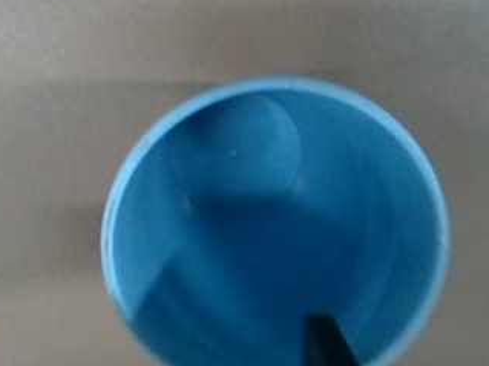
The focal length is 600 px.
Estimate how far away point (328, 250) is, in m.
0.197
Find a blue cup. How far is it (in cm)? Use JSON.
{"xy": [275, 202], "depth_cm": 23.2}
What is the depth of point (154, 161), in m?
0.211
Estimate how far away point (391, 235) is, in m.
0.172
